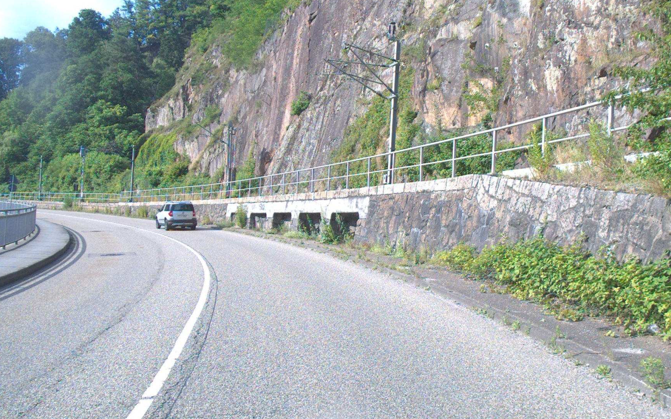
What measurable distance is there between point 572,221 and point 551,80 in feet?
45.6

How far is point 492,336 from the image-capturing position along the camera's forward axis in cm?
773

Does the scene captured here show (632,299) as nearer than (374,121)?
Yes

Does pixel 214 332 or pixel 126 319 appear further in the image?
pixel 126 319

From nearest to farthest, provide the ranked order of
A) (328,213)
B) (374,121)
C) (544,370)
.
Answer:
(544,370)
(328,213)
(374,121)

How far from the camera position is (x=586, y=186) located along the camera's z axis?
10250 millimetres

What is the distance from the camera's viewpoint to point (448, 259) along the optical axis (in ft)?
48.1

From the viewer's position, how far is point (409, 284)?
13077mm

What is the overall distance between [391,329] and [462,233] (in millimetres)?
7306

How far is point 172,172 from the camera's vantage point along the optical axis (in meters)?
77.3

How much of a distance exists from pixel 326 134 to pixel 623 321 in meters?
42.2

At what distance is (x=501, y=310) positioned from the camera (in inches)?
355

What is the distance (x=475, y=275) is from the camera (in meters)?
12.8

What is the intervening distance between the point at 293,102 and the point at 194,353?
2049 inches

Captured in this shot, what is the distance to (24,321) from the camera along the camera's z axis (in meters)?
9.62

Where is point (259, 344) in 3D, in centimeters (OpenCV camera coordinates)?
(-90, 153, 741)

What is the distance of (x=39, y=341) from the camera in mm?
7870

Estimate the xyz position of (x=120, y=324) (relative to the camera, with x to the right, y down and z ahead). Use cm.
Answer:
(-308, 158, 903)

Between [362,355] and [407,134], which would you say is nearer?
[362,355]

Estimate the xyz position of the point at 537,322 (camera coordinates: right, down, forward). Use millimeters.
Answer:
(2612, 1389, 7972)

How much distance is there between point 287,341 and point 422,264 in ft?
30.9

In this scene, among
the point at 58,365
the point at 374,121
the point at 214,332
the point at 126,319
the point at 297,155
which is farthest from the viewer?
the point at 297,155

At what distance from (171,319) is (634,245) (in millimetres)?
6668
